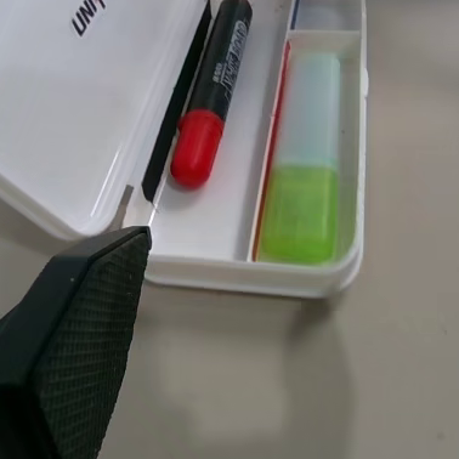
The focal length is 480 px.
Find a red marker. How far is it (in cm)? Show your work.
Location: (202, 125)
Edges: (194, 85), (231, 97)
Size in the image = sqrt((231 - 194)^2 + (97 - 85)^2) = 39 px
Real size ≈ 1.7 cm
Depth = focal length * real size / size in the image = 480 * 1.7 / 39 = 20.9 cm
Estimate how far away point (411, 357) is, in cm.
15.5
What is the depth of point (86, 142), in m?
0.163
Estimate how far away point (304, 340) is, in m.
0.164
